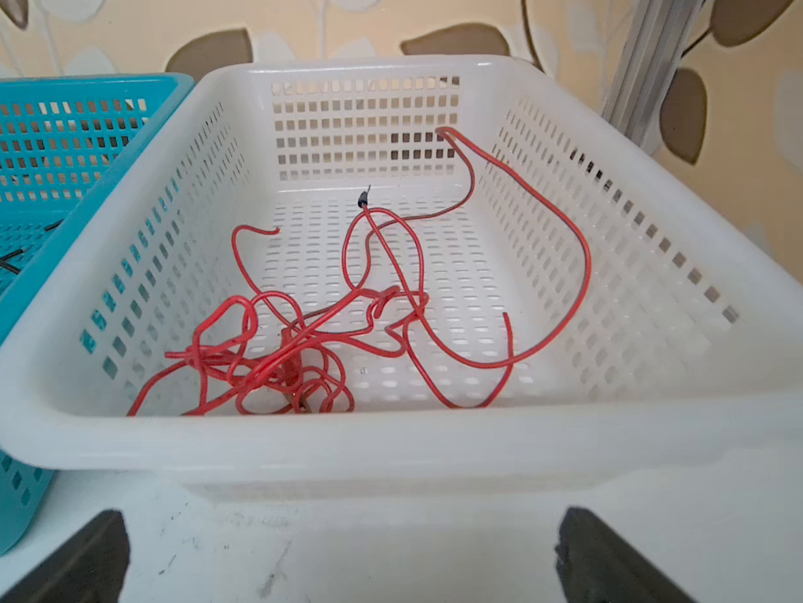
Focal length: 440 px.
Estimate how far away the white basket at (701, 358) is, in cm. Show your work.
Real size ≈ 26.4 cm
Edges: (39, 292), (766, 256)
Apparent size = √((766 − 39)² + (292 − 256)²) = 728 px
Depth = focal length × real size ÷ apparent size = 440 × 26.4 ÷ 728 = 16.0 cm
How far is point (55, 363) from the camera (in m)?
0.141
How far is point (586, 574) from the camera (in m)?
0.089
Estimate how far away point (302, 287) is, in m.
0.320
